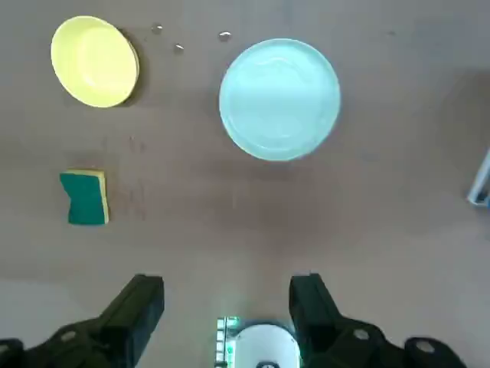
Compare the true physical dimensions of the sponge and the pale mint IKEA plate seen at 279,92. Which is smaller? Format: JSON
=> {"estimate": "sponge"}
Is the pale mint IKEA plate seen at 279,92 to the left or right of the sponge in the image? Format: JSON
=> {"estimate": "right"}
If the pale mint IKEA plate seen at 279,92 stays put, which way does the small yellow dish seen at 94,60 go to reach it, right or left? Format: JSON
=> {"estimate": "right"}
